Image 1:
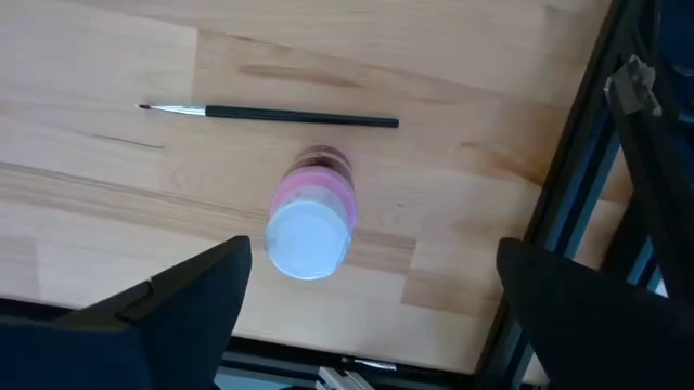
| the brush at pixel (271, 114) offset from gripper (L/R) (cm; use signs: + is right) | -5 |
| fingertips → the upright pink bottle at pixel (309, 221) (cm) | 2 |
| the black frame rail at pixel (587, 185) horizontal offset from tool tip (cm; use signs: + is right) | 12 |
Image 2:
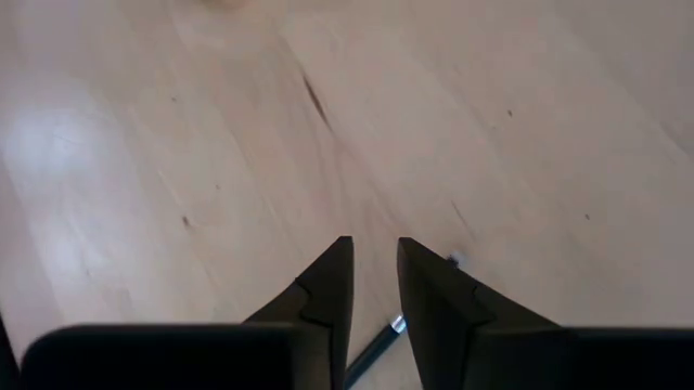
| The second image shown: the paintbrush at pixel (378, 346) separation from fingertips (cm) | 6 |
